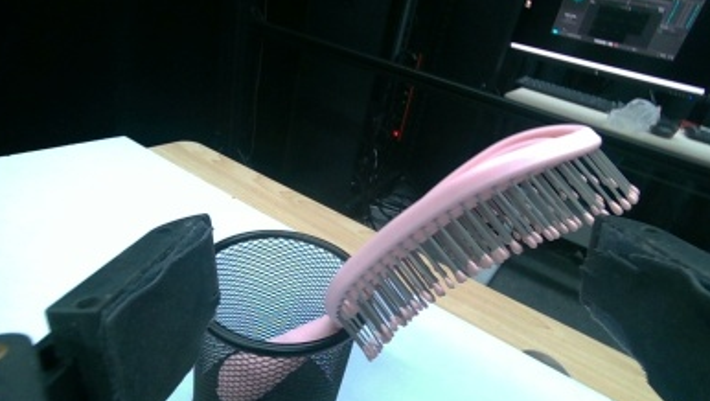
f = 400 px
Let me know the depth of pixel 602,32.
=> Around 4 feet
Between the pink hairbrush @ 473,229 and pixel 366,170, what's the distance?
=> Around 5 feet
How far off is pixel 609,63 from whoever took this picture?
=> Around 4 feet
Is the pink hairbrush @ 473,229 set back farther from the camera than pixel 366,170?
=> No
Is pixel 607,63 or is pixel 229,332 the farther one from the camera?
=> Pixel 607,63
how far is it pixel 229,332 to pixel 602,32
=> Around 5 feet
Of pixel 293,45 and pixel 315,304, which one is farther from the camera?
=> Pixel 293,45
